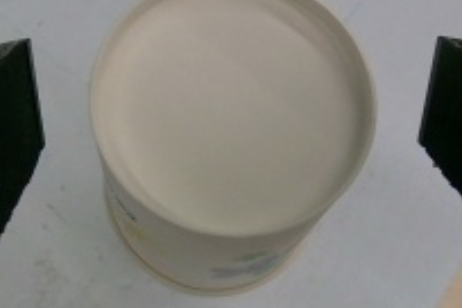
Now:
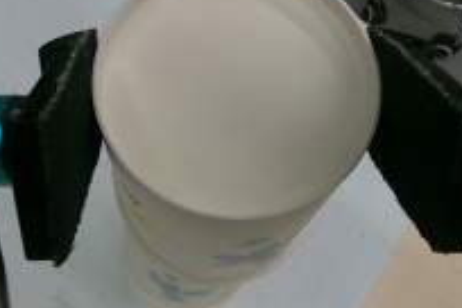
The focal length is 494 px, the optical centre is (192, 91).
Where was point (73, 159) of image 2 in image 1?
on the gripper
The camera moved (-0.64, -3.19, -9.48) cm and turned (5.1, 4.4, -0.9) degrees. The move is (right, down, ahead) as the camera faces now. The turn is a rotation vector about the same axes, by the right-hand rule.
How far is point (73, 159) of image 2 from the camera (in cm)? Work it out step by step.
Match in image 1: it moves with the camera, so can't triangulate
Estimated depth ~ 8.8 cm
